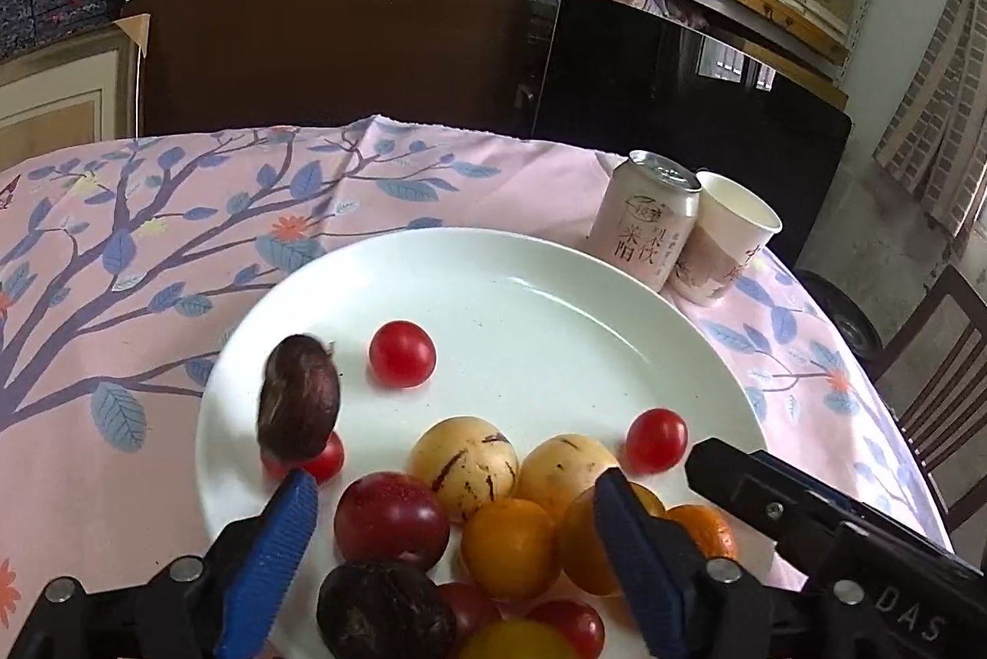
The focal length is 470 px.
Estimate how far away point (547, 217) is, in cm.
36.1
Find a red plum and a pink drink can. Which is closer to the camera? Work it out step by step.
Red plum: at (391, 520), depth ≈ 13.9 cm
Pink drink can: at (643, 217), depth ≈ 26.9 cm
Compare the depths: 13.9 < 26.9
Closer: red plum
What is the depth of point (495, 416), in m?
0.22
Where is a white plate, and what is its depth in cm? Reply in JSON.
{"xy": [537, 298], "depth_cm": 27.1}
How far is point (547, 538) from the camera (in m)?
0.14
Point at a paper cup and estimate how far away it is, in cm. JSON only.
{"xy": [727, 244], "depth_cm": 27.6}
